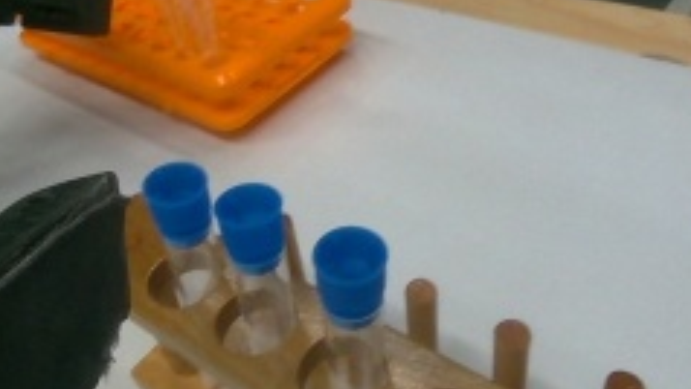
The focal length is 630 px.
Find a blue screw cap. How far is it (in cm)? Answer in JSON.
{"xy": [175, 184], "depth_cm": 16.2}
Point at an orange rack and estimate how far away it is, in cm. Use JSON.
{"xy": [285, 30], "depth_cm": 37.6}
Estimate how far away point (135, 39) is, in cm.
39.3
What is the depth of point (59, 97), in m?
0.439
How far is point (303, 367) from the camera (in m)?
0.162
